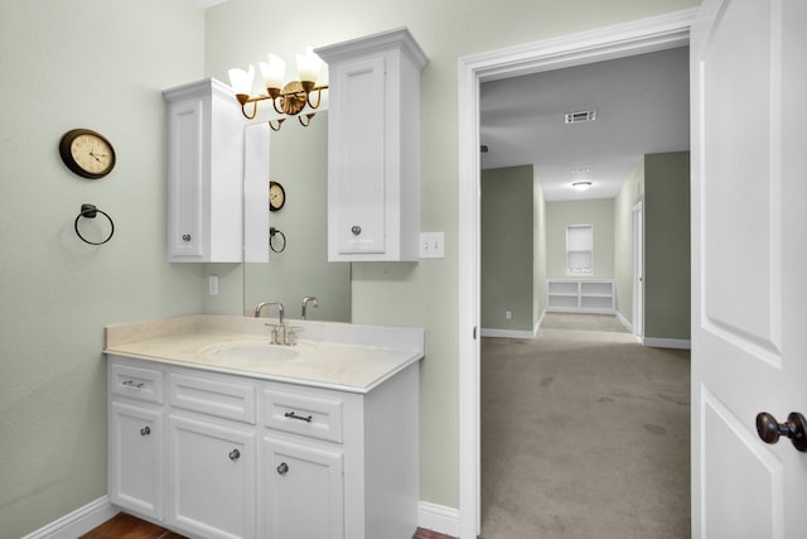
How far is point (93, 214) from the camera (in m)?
1.87
